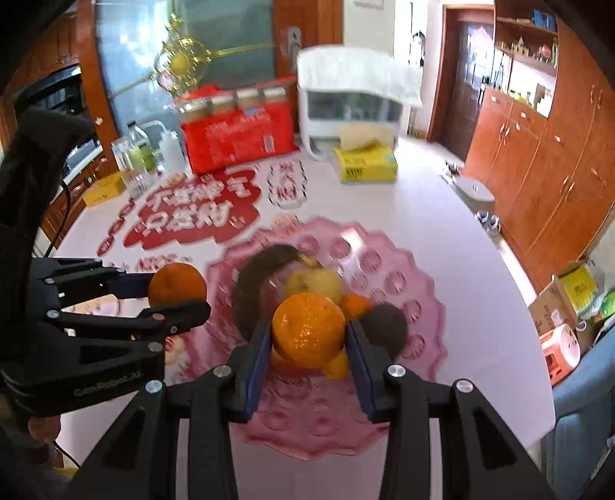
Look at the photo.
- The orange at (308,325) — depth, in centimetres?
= 10.7
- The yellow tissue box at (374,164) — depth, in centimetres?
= 45.5
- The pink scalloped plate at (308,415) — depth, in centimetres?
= 19.0
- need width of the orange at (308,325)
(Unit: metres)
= 0.038
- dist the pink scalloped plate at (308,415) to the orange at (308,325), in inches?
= 5.6
